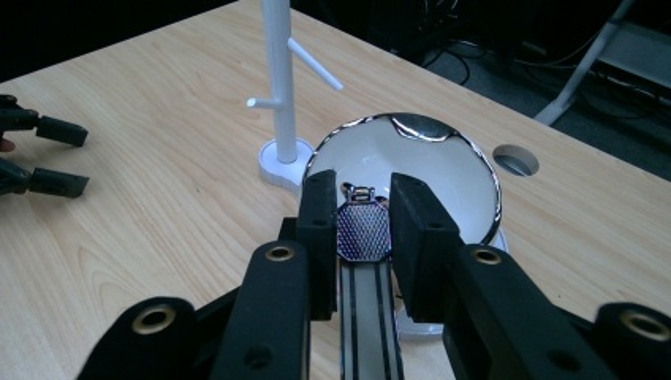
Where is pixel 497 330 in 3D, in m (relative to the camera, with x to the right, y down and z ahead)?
(0.026, 0.022, 0.054)

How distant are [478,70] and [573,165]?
155.3 centimetres

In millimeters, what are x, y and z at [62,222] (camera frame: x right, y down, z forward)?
(-249, 30, 312)

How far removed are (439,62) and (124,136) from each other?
5.534ft

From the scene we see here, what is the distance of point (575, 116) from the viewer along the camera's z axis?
1.532 m

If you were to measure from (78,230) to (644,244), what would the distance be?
51.5cm

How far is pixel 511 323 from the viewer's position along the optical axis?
0.053m

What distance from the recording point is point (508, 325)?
2.09 inches

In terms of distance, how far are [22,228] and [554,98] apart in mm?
1887

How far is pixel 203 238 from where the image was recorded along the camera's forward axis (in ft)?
1.000

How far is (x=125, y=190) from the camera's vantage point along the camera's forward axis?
339 millimetres

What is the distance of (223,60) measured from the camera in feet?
1.629

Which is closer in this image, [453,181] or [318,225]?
[318,225]

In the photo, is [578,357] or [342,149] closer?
[578,357]

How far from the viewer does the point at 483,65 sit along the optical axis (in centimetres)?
177.1

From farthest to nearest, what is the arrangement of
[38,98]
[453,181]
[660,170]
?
[660,170], [38,98], [453,181]

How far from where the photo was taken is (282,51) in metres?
0.261

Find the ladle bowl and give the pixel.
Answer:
(412, 170)
